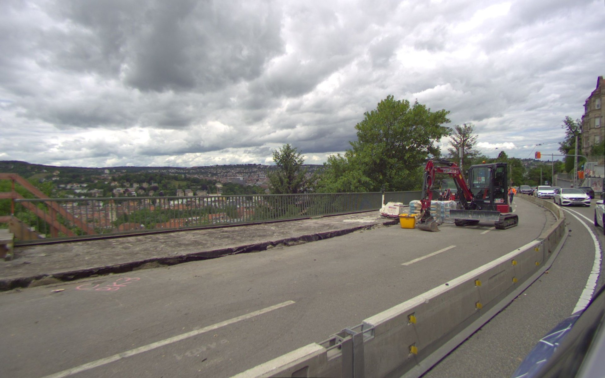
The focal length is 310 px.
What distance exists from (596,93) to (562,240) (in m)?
76.0

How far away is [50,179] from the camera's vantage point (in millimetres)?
27328

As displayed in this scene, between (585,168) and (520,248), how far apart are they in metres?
52.2

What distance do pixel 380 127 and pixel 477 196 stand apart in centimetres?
1404

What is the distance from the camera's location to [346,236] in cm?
985

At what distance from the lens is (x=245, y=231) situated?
385 inches

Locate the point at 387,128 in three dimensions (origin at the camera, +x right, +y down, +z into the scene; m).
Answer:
(8.01, -4.88, 28.13)

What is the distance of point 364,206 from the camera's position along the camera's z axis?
57.0ft

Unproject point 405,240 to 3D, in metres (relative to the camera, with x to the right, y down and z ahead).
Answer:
(3.10, 1.53, 9.09)

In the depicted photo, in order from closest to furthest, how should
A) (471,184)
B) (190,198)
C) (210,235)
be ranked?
(210,235) → (190,198) → (471,184)

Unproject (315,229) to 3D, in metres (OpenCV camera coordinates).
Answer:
(0.59, 1.44, 10.70)

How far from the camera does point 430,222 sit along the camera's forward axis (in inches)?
438

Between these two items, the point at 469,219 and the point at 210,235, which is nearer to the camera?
the point at 210,235

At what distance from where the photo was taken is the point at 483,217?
1146cm

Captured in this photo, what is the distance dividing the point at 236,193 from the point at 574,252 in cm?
942

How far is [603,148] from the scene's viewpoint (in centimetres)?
5454

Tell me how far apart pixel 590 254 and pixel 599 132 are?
7665cm

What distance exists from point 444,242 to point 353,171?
49.0 ft

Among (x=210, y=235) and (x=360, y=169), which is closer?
(x=210, y=235)

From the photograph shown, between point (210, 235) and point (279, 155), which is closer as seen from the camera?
point (210, 235)

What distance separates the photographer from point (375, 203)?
1838 cm

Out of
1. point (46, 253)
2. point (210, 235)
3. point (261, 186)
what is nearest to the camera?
point (46, 253)

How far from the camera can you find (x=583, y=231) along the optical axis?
1049cm
